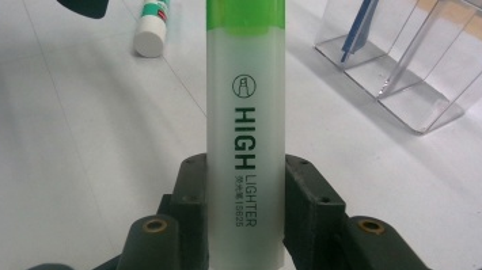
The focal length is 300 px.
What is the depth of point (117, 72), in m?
0.246
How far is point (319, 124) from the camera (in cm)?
22.1
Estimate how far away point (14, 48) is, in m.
0.260
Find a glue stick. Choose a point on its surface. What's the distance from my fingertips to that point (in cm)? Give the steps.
Where the fingertips would meet: pixel (241, 179), depth ≈ 11.2 cm
Glue stick: pixel (154, 29), depth ≈ 24.4 cm
Forward = object depth − fingertip depth = 24.4 − 11.2 = 13.2 cm
Right of the fingertips ≈ -6.2 cm
Down from the fingertips ≈ -11.7 cm
Distance = √(forward² + right² + down²) = √(13.2² + (-6.2)² + (-11.7)²) = 18.7 cm
